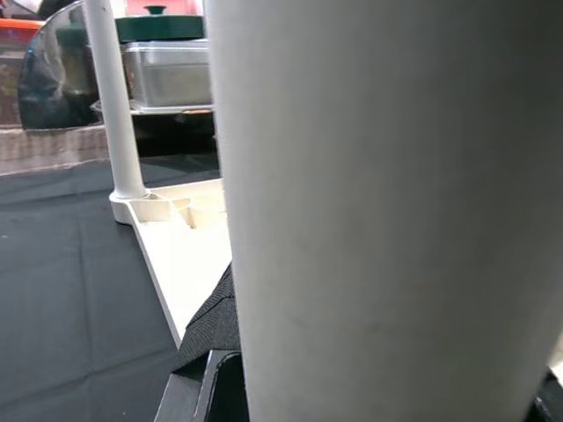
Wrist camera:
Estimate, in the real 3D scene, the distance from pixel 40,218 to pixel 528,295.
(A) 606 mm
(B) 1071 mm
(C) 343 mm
A
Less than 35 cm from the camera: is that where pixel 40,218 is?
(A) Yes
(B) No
B
